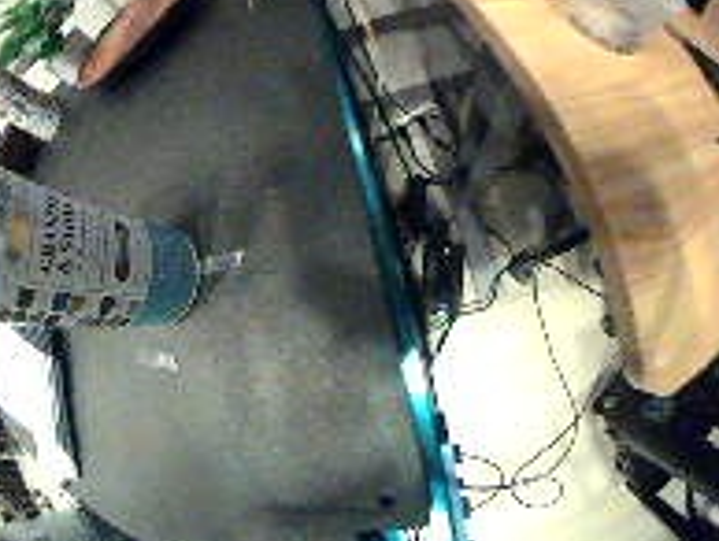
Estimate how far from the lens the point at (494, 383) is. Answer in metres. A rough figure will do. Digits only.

0.87

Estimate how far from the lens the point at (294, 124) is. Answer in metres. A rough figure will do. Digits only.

0.17

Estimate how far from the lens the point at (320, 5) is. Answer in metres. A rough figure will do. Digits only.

0.20

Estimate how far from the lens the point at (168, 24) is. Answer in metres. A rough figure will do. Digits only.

0.21

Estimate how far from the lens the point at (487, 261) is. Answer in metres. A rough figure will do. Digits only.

0.89

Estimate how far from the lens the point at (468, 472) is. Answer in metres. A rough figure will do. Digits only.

0.84

